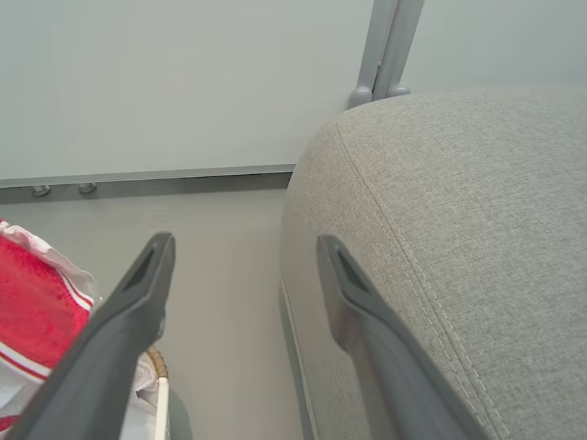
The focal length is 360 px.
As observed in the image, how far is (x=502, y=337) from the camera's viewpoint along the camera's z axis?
0.657ft

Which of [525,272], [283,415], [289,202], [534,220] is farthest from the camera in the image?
[283,415]

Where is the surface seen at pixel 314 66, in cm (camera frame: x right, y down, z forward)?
(3.4, -26.0, 60.6)

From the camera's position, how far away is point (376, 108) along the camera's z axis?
1.222 feet

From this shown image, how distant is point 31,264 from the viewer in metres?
0.226

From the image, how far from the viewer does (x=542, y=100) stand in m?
0.360

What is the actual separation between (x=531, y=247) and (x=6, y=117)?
0.741 meters

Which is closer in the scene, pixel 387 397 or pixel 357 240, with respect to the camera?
pixel 387 397

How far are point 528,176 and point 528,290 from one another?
3.81 inches

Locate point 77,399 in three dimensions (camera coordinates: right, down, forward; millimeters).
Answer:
(-37, 31, 55)

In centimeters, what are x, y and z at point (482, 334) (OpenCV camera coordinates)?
(9.9, 6.0, 20.4)

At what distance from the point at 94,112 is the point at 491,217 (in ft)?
1.990

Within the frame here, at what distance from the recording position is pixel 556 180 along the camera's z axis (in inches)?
10.53

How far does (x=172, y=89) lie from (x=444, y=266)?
0.521 meters

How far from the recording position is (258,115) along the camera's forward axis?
2.126 ft

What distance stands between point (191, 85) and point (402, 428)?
2.019 ft

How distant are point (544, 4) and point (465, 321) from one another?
644 mm

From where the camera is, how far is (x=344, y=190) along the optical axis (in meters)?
0.315

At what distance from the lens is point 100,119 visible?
23.03 inches

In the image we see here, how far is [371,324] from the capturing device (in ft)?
0.256

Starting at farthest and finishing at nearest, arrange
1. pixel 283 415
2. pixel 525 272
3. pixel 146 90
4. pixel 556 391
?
pixel 146 90, pixel 283 415, pixel 525 272, pixel 556 391

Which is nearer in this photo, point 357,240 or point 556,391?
point 556,391
